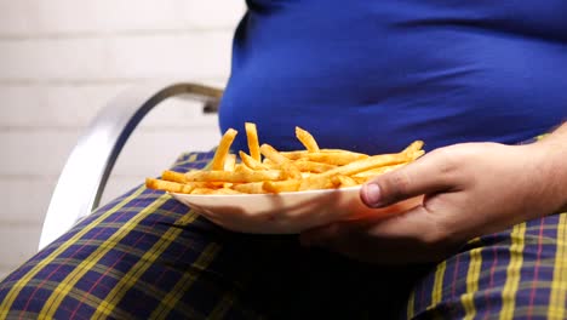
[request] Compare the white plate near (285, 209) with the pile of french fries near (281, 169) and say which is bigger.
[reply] The pile of french fries
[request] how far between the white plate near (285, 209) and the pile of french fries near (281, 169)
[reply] Approximately 3.4 cm
